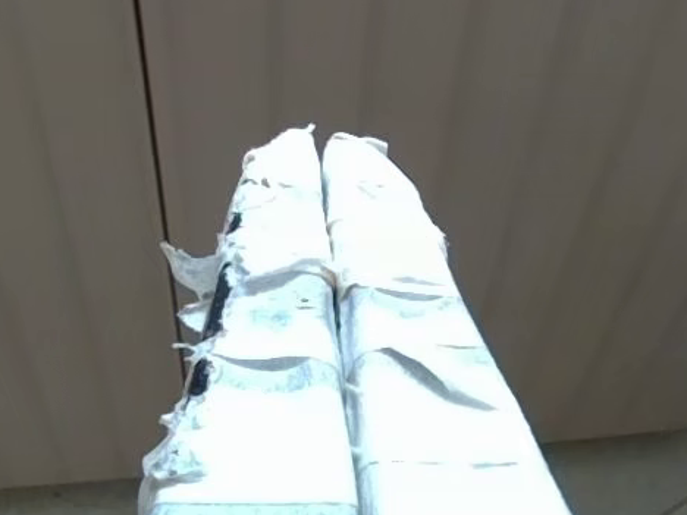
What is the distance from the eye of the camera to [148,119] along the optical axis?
1.519ft

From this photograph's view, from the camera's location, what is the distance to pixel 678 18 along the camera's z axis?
0.466 metres

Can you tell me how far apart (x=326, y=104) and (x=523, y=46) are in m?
0.097

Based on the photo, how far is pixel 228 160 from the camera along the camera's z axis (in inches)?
19.46

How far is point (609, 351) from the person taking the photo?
0.708m

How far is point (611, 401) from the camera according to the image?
76.6 cm

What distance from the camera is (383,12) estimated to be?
0.433m

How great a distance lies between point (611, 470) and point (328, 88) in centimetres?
52.4

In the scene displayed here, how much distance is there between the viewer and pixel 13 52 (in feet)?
1.361

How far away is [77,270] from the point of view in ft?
1.784

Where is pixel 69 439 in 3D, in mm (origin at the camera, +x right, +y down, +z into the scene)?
(-204, 135, 696)

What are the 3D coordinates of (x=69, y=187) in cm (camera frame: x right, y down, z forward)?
(-14.3, -3.6, 48.8)

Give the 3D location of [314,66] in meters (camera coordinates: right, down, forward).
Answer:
(-0.015, -0.090, 0.452)

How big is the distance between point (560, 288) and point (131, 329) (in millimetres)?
274

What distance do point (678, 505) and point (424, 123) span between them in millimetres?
497

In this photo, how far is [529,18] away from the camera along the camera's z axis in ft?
1.480

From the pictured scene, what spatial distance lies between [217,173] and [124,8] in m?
0.118

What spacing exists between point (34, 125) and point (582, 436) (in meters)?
0.539
